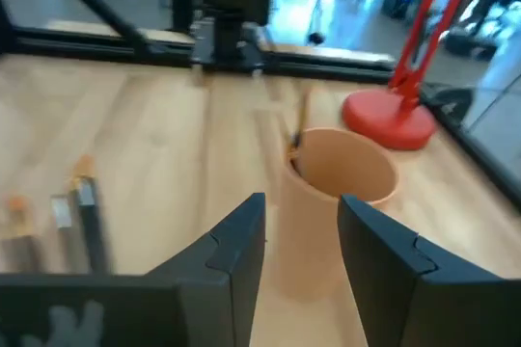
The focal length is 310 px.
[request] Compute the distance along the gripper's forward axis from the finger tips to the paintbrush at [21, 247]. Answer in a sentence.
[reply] Measured along the approach axis, the fingertips are short of the paintbrush at [21, 247] by 5.1 inches.
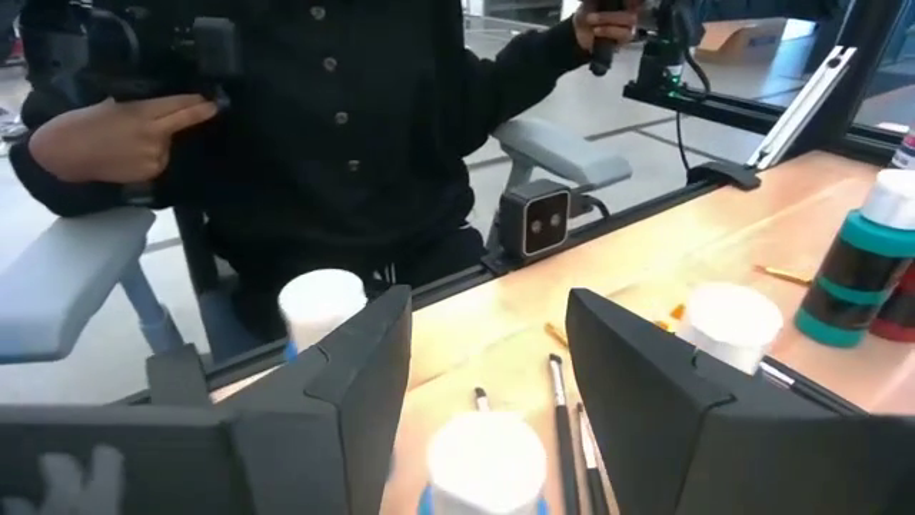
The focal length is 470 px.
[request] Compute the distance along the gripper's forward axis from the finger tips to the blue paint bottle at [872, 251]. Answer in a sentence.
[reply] Measured along the approach axis, the fingertips are short of the blue paint bottle at [872, 251] by 5.1 inches.
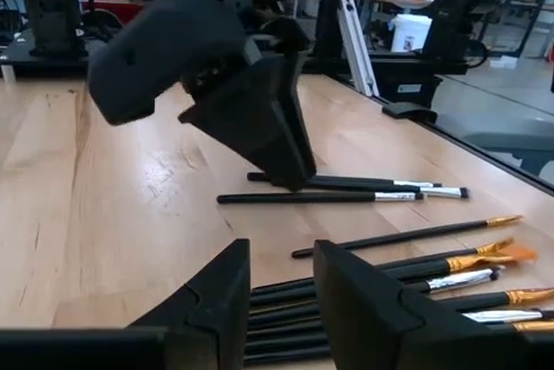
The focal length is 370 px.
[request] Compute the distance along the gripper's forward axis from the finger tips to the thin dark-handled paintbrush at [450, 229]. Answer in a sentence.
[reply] Measured along the approach axis, the fingertips are short of the thin dark-handled paintbrush at [450, 229] by 4.3 inches.
